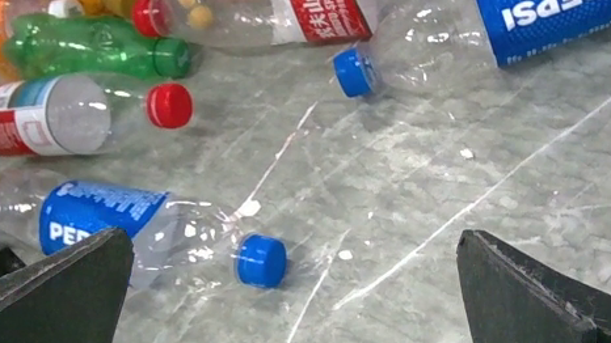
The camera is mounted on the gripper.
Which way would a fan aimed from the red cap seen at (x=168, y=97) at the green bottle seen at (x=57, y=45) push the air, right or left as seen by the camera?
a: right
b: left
b
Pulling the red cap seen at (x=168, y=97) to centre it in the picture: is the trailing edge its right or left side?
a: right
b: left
b
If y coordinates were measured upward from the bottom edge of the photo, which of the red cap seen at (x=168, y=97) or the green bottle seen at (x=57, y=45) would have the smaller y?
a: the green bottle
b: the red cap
b
